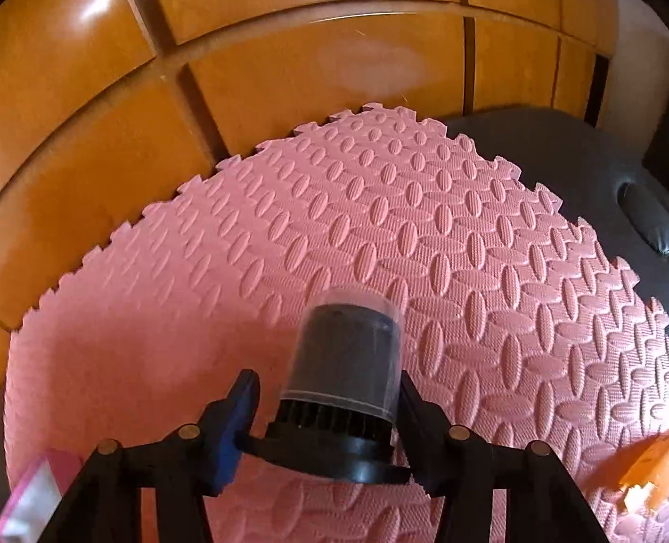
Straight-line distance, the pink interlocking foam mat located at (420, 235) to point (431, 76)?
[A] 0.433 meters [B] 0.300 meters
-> [B] 0.300 meters
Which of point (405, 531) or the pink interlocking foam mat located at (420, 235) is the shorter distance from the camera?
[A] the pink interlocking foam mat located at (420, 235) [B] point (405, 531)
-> [B] point (405, 531)
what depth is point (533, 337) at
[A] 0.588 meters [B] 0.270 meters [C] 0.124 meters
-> [C] 0.124 meters
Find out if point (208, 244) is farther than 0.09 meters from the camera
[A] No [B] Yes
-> [B] Yes
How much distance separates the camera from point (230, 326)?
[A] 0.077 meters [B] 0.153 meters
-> [B] 0.153 meters
